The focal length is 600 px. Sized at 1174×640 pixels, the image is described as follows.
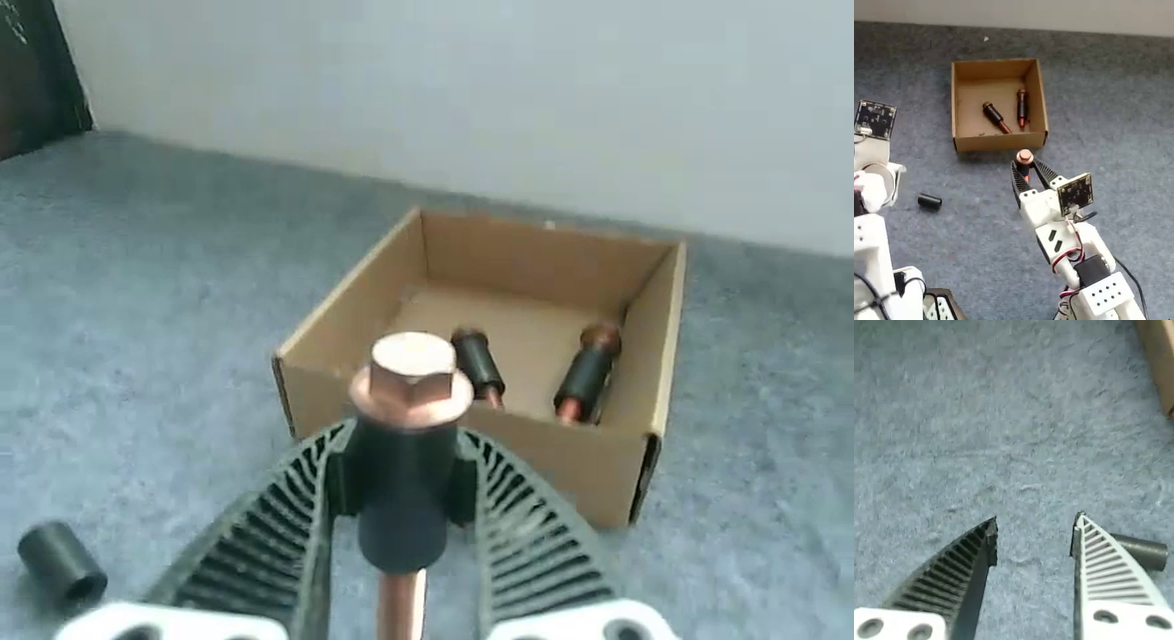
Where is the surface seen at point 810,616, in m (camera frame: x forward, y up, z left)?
(0.200, -0.099, -0.123)

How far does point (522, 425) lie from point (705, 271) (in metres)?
0.23

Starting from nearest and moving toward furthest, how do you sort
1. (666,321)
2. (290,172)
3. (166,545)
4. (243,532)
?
(243,532), (166,545), (666,321), (290,172)

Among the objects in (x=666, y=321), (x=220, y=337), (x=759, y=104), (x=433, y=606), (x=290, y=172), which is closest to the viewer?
(x=433, y=606)

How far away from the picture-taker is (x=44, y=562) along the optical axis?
21.1 centimetres

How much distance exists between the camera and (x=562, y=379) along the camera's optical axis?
30.0 centimetres

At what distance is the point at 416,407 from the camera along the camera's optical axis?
0.338 feet

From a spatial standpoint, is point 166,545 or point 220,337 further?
point 220,337

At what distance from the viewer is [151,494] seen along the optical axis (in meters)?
0.25

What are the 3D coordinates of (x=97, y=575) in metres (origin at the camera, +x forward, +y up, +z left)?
(0.210, -0.089, 0.120)

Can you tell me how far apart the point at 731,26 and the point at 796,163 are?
0.306 ft

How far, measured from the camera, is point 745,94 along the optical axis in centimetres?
37.0

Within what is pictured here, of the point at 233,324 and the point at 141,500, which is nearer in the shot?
the point at 141,500

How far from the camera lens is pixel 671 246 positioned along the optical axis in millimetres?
315

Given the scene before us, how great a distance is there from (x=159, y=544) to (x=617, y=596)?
0.21 meters

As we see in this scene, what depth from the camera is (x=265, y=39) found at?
20.08 inches

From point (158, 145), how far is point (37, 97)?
4.73 inches

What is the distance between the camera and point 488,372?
282mm

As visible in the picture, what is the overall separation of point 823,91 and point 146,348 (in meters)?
0.42

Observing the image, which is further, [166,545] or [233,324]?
[233,324]

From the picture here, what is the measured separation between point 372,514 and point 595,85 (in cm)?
37.4

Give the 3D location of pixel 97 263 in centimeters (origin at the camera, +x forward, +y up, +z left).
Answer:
(42.3, 4.0, 24.2)

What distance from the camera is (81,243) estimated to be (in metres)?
0.45
